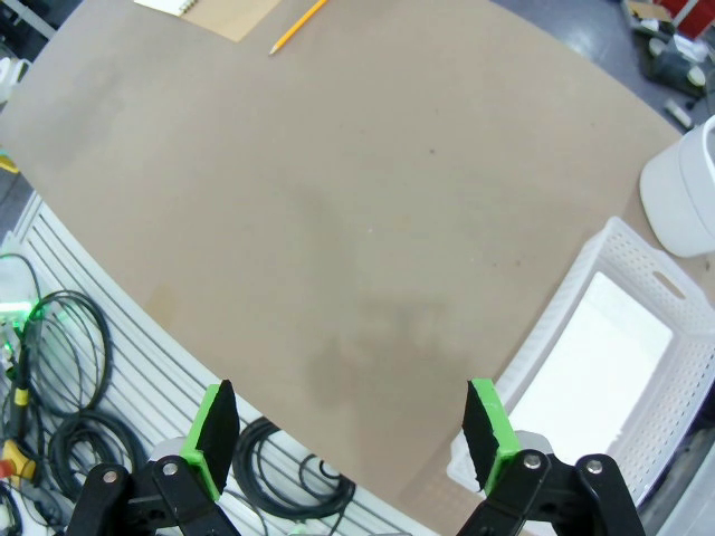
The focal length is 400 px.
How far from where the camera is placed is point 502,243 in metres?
0.414

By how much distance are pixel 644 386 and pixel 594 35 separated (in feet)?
5.429

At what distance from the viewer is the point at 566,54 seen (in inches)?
16.89

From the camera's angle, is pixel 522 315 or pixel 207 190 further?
pixel 207 190

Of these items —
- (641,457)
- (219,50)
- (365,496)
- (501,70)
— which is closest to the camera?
(641,457)

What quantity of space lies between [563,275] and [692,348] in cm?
19.6

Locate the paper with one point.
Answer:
(592, 347)

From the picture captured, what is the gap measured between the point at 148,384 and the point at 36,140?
1.500ft

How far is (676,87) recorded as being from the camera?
4.089ft

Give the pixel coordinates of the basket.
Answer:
(670,280)

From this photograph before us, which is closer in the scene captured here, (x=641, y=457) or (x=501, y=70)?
(x=641, y=457)

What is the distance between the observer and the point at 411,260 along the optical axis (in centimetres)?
42.2

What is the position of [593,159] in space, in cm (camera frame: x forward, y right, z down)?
(41.3, 27.9, -14.0)

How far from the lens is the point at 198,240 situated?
0.447m

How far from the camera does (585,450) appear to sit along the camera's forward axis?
1.249 ft

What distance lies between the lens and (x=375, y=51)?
1.481 ft

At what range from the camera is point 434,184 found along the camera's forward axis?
428mm

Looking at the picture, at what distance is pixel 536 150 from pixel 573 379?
260mm

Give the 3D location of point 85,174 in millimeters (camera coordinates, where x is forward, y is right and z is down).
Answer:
(476, -390, -146)
